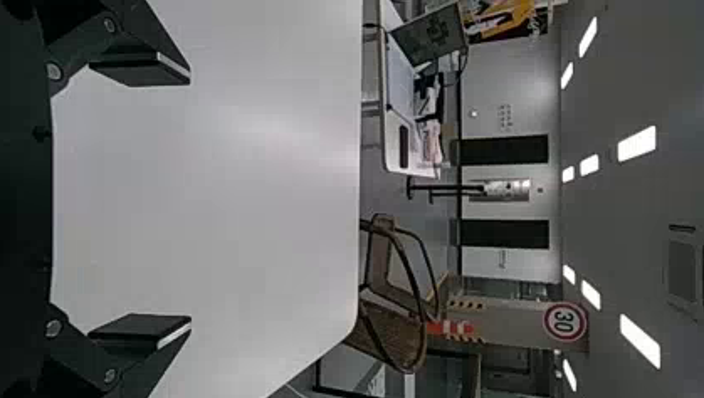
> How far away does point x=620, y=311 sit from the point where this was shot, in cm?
492.1 cm
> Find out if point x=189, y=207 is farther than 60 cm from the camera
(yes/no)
No
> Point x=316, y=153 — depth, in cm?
48.9 cm
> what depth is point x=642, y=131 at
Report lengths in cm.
425.7 cm
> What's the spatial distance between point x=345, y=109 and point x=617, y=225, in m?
5.895 m
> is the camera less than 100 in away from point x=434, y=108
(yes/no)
Yes
